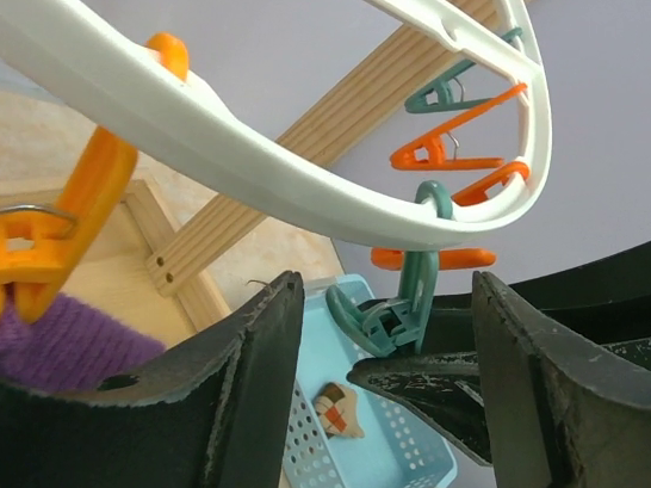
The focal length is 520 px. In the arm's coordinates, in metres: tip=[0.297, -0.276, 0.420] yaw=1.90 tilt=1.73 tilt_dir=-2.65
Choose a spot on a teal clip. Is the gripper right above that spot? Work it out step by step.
Teal clip: at (386, 326)
Spot straight below the gripper: (386, 279)
Offset right in the image: about 0.020 m
Offset up in the image: about 0.006 m (measured in the arm's xy plane; from this camera angle, the point appears below the landing spot)
Image right, in the arm's axes = (cos(yaw), sin(yaw)) = (cos(1.90), sin(1.90)) = (-0.323, 0.946)
Image up, in the arm's axes = (-sin(yaw), cos(yaw)) = (-0.946, -0.323)
Move = offset right * image right + offset up * image up = 0.020 * (-0.323, 0.946) + 0.006 * (-0.946, -0.323) = (-0.012, 0.017) m
Goal = tip + move = (0.297, -0.276) + (-0.012, 0.017) = (0.285, -0.259) m
Length of the move = sqrt((-0.012)^2 + 0.017^2) = 0.021 m
Lined up (within 0.02 m)? 0.021 >= 0.02, so no
